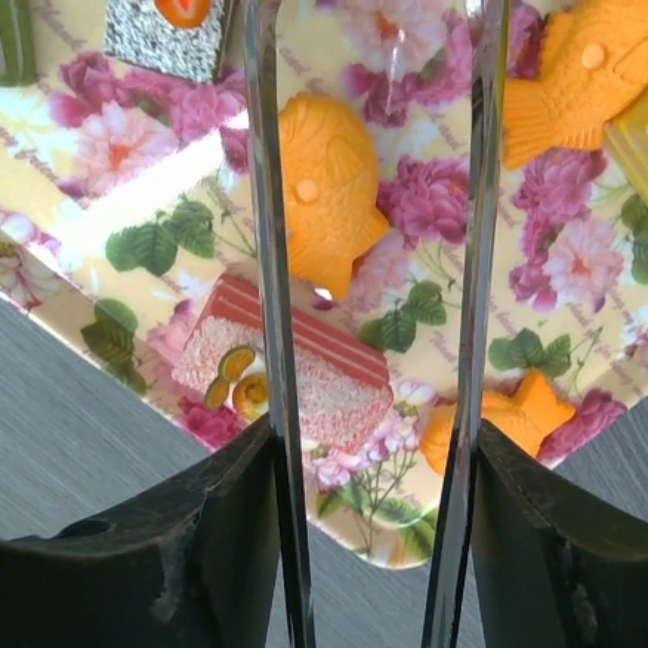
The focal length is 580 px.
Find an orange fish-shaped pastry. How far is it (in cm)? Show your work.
Location: (602, 48)
Opposite edges: (541, 55), (622, 108)
Span in the image = sqrt((622 - 541)^2 + (108 - 55)^2) = 97 px
Actual span: about 2.9 cm
Depth = focal length * actual span / span in the image = 580 * 2.9 / 97 = 17.3 cm
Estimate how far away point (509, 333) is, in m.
0.222
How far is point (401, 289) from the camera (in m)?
0.206
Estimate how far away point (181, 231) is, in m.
0.186
